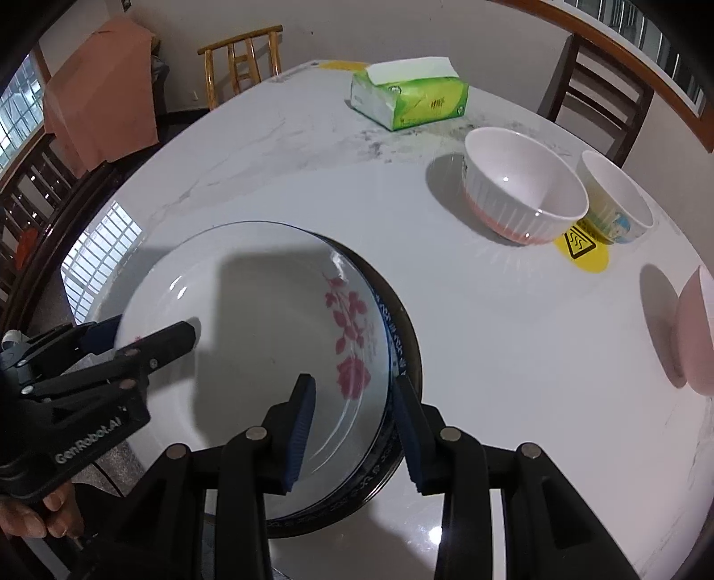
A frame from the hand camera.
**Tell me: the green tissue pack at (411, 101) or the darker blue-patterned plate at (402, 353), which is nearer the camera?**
the darker blue-patterned plate

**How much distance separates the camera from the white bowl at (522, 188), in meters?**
0.217 m

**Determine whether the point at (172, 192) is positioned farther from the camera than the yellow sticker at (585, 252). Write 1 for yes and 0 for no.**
1

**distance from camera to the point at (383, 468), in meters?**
0.117 m

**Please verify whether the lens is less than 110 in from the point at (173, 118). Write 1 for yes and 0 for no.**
1

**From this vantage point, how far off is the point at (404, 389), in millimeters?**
104 mm

